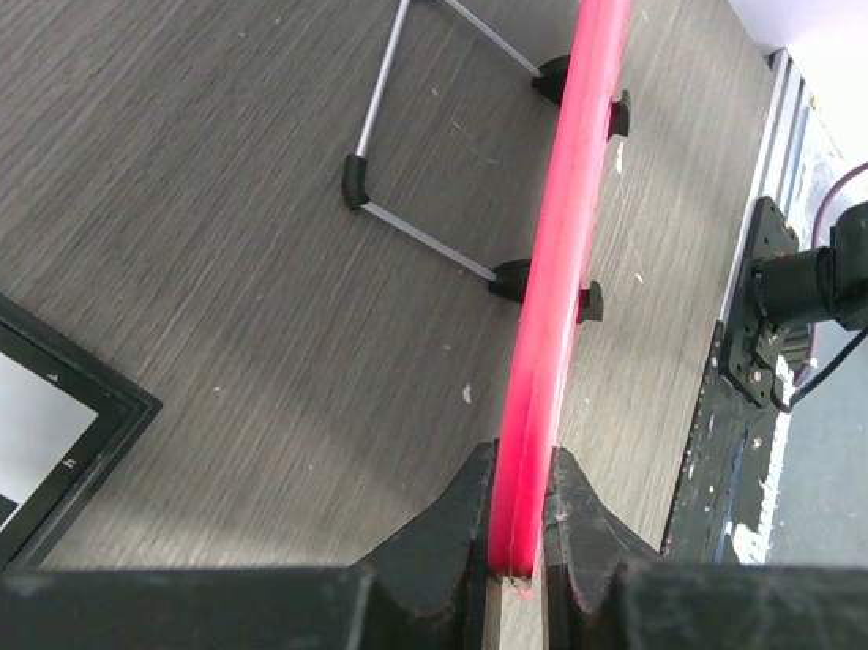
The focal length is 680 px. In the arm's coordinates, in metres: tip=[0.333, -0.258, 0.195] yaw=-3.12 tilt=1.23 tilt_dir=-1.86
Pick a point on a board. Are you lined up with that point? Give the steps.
Board: pixel (0, 418)
Going straight down, the gripper lands at: (233, 496)
Gap right in the picture ≈ -0.083 m
Gap up in the picture ≈ 0.020 m
Picture right, in the arm's axes = (cos(yaw), sin(yaw)) = (cos(-3.12), sin(-3.12)) = (-1.000, -0.022)
Picture up, in the arm's axes = (-sin(yaw), cos(yaw)) = (0.022, -1.000)
Move = gap right × picture right + gap up × picture up = -0.083 × (-1.000, -0.022) + 0.020 × (0.022, -1.000) = (0.083, -0.018) m
Target = tip + move = (0.333, -0.258) + (0.083, -0.018) = (0.416, -0.276) m
Distance to move = √(0.083² + (-0.018)²) = 0.085 m
Lined up (within 0.02 m)? 0.085 ≥ 0.02, so no
